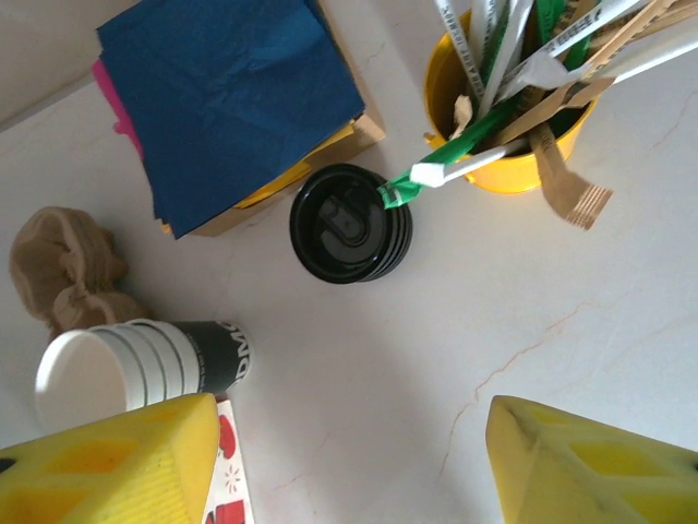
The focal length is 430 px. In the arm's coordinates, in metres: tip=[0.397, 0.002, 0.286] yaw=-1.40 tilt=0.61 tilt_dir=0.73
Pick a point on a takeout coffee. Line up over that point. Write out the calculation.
Takeout coffee: pixel (131, 366)
Where the gripper would land: (469, 317)
Gap right in the image ≈ -0.196 m
Gap up in the image ≈ -0.027 m
Image right, in the arm's axes = (cos(yaw), sin(yaw)) = (cos(-1.40), sin(-1.40)) = (0.170, -0.985)
Image up, in the arm's axes = (-sin(yaw), cos(yaw)) = (0.985, 0.170)
Move = gap right × image right + gap up × image up = -0.196 × (0.170, -0.985) + (-0.027) × (0.985, 0.170) = (-0.060, 0.188) m
New position = tip + move = (0.397, 0.002) + (-0.060, 0.188) = (0.337, 0.190) m
Length of the move = √((-0.060)² + 0.188²) = 0.197 m
Already lined up (within 0.02 m)? 0.197 ≥ 0.02, so no
